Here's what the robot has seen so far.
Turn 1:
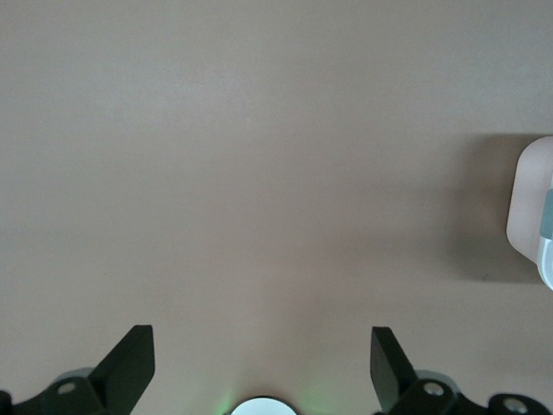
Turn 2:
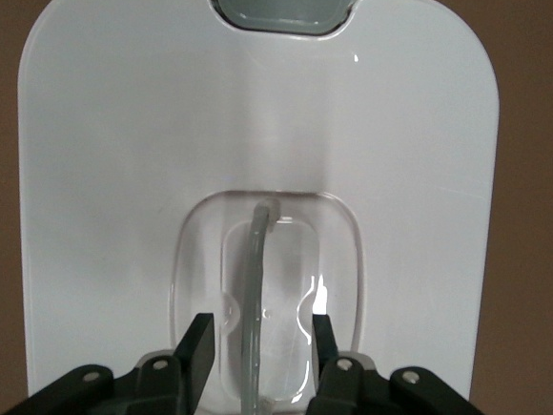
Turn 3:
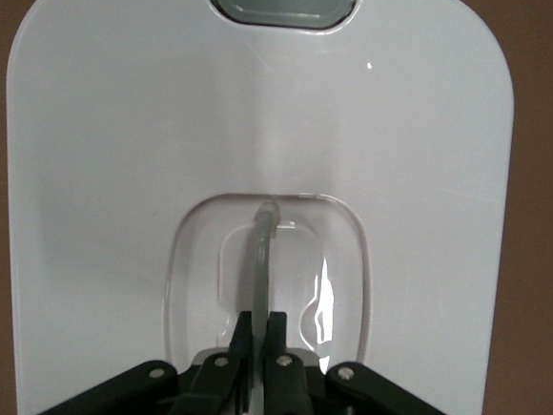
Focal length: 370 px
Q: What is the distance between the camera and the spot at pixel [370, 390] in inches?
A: 4.0 in
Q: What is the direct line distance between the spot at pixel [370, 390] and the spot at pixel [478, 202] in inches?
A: 4.6 in
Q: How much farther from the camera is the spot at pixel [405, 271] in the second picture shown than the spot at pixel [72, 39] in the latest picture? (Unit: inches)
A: 1.4 in
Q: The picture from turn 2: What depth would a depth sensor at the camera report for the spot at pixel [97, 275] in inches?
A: 6.9 in
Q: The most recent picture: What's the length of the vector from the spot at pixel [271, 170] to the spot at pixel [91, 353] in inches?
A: 4.7 in
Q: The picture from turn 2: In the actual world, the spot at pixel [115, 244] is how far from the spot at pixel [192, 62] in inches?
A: 3.6 in
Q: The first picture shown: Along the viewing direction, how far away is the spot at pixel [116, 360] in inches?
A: 4.9 in
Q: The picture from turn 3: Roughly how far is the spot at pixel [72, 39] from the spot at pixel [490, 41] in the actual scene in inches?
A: 7.2 in
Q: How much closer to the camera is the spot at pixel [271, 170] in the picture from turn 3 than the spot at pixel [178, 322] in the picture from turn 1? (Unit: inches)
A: 20.6 in
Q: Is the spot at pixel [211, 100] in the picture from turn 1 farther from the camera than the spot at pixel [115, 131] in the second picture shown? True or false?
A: True
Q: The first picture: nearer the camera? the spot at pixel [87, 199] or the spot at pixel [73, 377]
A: The spot at pixel [73, 377]
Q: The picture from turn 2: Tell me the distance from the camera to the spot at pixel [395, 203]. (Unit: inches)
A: 7.3 in
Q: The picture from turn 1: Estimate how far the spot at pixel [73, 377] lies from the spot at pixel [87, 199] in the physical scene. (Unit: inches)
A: 24.0 in
